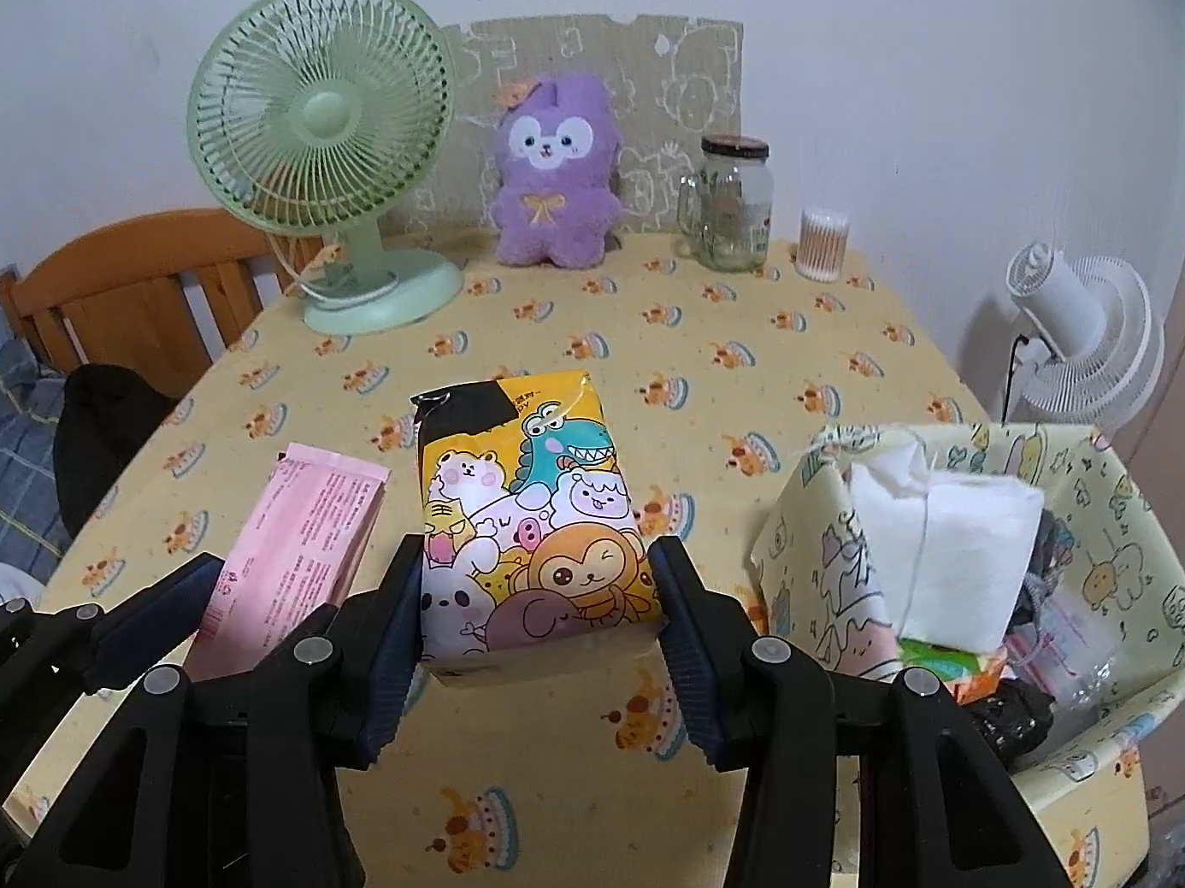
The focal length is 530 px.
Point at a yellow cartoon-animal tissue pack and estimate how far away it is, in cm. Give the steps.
Position in the image: (532, 512)
Edges: (425, 536), (627, 488)
Size in pixels = sqrt((627 - 425)^2 + (536 - 488)^2) = 208 px
Physical size: about 4.6 cm
Depth = focal length * physical size / size in pixels = 530 * 4.6 / 208 = 11.7 cm
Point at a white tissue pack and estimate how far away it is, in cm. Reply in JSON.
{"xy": [946, 546], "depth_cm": 14.8}
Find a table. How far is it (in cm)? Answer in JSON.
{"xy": [716, 358], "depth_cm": 40.0}
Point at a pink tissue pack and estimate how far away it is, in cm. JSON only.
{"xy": [297, 546], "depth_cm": 13.4}
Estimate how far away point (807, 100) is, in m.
0.49
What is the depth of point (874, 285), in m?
0.50
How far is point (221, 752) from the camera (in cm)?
6.2
